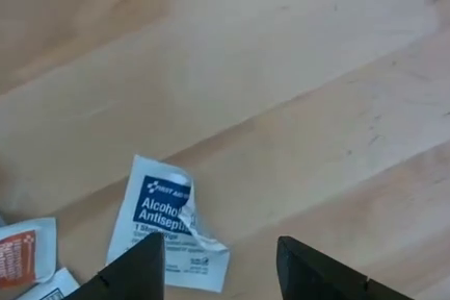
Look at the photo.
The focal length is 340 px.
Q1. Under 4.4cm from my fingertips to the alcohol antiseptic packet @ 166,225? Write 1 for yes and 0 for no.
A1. 1

